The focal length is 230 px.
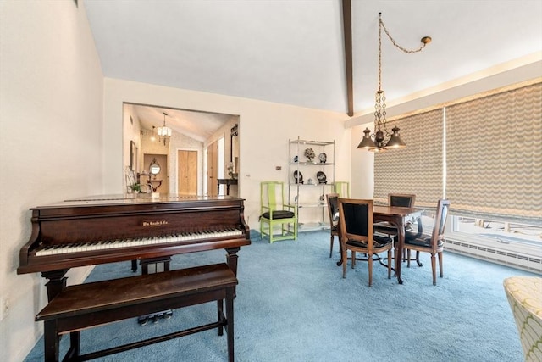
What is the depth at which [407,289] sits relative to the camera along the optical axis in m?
2.42

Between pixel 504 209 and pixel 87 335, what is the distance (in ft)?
16.1

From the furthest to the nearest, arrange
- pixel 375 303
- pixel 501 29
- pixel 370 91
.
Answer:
pixel 370 91
pixel 501 29
pixel 375 303

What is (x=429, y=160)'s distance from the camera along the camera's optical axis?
4.07 m

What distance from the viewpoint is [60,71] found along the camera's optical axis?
195 cm

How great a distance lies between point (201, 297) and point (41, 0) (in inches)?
93.9

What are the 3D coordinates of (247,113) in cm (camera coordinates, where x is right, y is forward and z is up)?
(-49, 470, 141)

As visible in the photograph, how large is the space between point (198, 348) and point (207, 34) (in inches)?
144

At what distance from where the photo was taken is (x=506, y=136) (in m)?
3.12

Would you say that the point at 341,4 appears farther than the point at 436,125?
No

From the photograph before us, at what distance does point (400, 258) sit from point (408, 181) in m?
2.36

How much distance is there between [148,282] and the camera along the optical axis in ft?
4.62

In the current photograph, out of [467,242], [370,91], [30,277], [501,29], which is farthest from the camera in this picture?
[370,91]

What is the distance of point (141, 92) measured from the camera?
3.90 metres

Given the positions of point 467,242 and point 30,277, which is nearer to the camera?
point 30,277

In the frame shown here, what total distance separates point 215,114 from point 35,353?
484cm

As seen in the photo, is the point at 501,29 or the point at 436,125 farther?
the point at 436,125

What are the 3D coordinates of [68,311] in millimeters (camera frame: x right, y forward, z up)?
(-977, 1084, -628)

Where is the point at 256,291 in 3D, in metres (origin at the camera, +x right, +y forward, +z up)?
(-0.15, 2.35, -1.15)

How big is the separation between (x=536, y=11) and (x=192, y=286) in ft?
14.4

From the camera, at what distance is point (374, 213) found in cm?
275

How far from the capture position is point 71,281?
2.28 meters

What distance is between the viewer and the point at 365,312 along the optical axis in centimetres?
200
